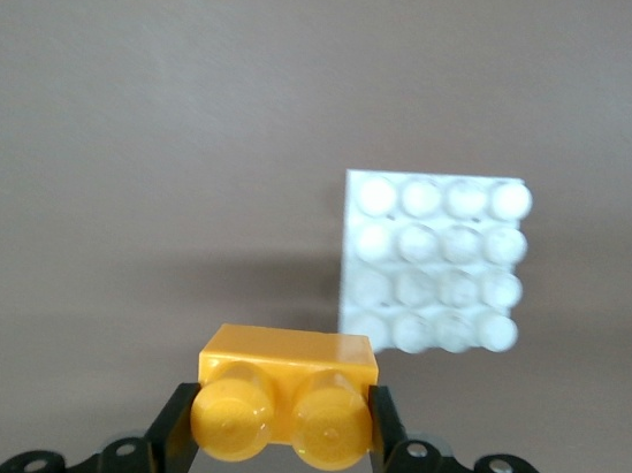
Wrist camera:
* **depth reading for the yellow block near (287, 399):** 149 mm
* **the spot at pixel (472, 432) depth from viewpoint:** 353 mm
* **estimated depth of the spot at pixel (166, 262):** 301 mm
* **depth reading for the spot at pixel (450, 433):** 351 mm
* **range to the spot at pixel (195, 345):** 312 mm
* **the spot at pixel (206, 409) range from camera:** 135 mm
